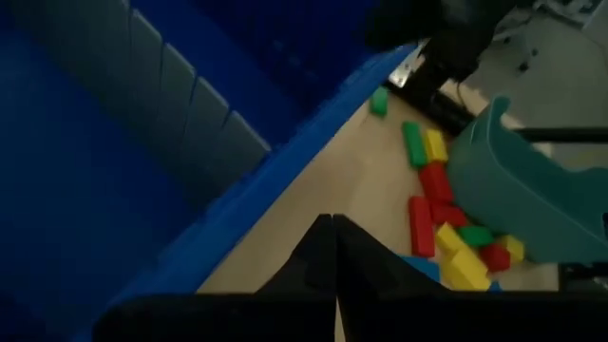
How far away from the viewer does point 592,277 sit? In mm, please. About 680 millimeters
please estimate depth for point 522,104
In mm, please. About 2386 millimeters
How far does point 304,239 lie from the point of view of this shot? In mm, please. About 82 millimeters
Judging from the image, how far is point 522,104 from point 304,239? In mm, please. About 2917 millimeters
